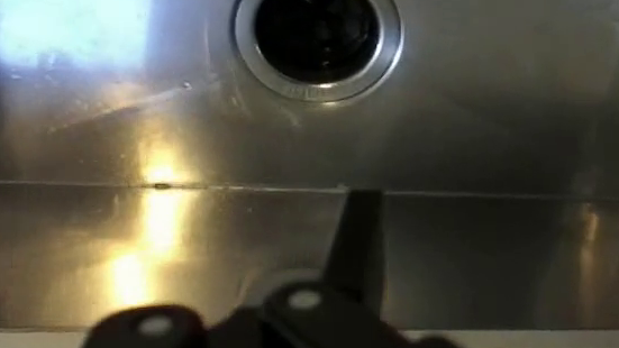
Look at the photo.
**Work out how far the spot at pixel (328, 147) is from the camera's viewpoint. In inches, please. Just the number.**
25.7

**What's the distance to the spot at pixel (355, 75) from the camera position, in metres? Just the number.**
0.613

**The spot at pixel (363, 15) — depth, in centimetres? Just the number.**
58.7

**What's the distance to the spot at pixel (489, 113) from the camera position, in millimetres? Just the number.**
626

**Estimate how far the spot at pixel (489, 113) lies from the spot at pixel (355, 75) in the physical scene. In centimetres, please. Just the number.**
10.9

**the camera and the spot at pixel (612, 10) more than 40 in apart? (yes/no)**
No

